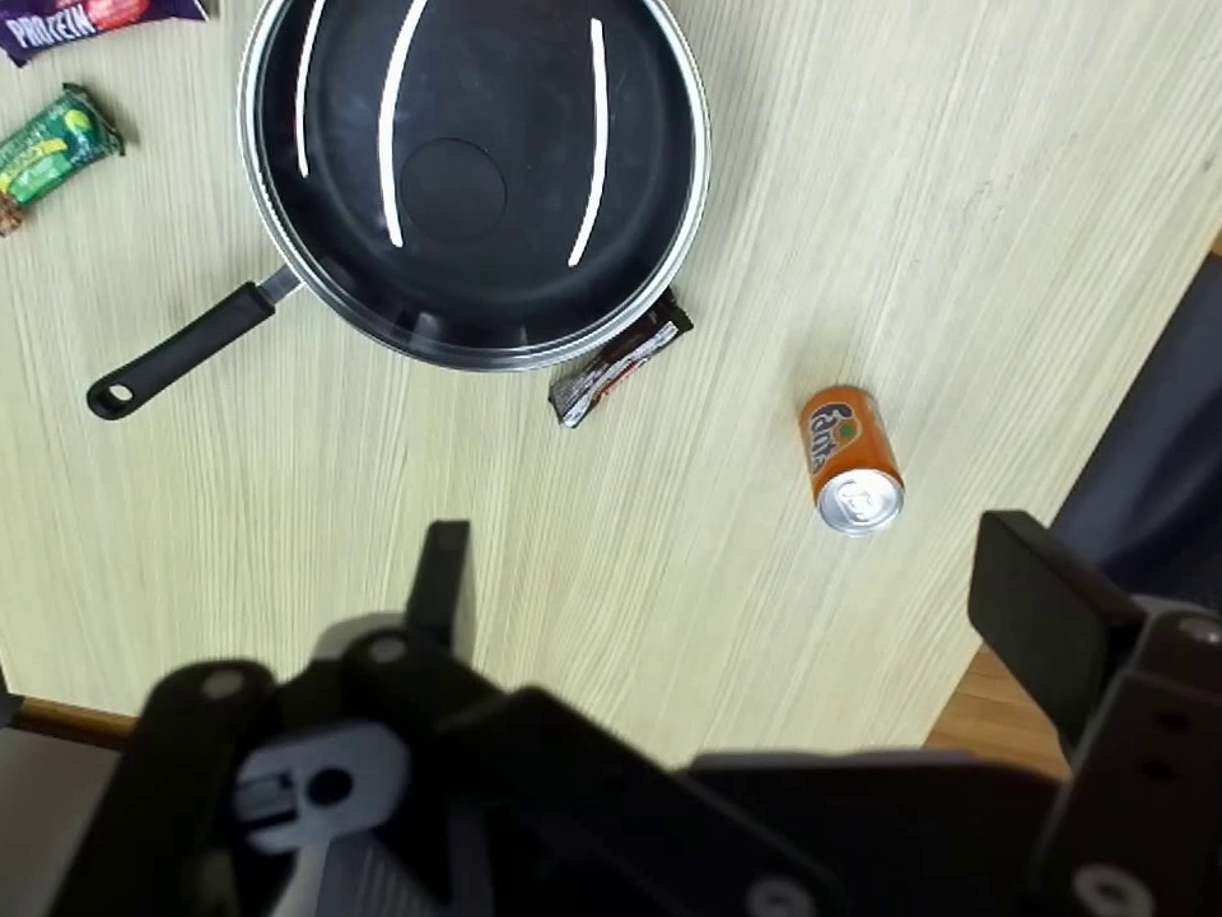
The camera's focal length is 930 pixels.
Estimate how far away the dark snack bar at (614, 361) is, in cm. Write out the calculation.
Physical span ≈ 11.8 cm
Edge pixels: (556, 412), (679, 307)
Apparent span = sqrt((679 - 556)^2 + (412 - 307)^2) = 162 px
Depth = focal length * physical span / apparent span = 930 * 11.8 / 162 = 67.7 cm
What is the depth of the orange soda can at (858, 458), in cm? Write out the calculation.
Physical span ≈ 5.4 cm
Edge pixels: (810, 471), (891, 450)
Apparent span = sqrt((891 - 810)^2 + (471 - 450)^2) = 84 px
Depth = focal length * physical span / apparent span = 930 * 5.4 / 84 = 59.8 cm
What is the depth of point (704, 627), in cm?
81.8
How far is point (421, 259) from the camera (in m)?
0.646
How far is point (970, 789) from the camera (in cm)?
8.9
